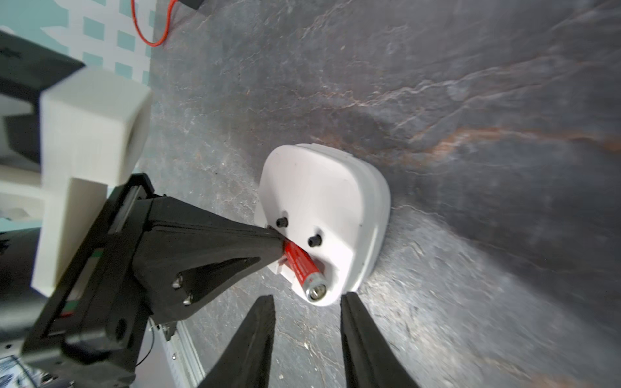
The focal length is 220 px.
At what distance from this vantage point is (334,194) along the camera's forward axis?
12.9 cm

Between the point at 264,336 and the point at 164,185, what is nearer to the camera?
the point at 264,336

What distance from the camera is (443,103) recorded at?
12.3 centimetres

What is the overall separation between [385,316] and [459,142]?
111mm

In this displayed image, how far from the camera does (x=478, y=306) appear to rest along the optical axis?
0.387 feet

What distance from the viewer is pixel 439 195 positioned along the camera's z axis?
12.6 cm

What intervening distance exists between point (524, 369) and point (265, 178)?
0.571 feet

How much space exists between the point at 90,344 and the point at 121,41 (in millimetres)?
600

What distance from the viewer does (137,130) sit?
0.08m

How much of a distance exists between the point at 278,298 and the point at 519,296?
0.18 m

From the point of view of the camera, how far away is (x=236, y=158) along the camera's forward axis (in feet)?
0.84

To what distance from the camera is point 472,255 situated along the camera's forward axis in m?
0.12

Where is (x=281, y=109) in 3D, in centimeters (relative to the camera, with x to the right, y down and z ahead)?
(-2.8, -7.5, 20.5)

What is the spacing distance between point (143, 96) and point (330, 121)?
12.2 centimetres

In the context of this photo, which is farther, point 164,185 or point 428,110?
point 164,185

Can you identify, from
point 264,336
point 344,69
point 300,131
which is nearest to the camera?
point 264,336

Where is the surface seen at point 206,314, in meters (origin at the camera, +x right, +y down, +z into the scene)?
(-0.152, 0.163, 0.322)

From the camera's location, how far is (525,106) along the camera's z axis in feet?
0.34

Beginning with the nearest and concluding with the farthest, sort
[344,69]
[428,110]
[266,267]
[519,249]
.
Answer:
[519,249] → [428,110] → [344,69] → [266,267]

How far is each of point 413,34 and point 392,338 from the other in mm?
179

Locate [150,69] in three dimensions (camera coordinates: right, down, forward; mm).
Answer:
(-346, -250, 459)

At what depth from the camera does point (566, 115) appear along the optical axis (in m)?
0.10

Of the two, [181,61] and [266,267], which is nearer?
[266,267]
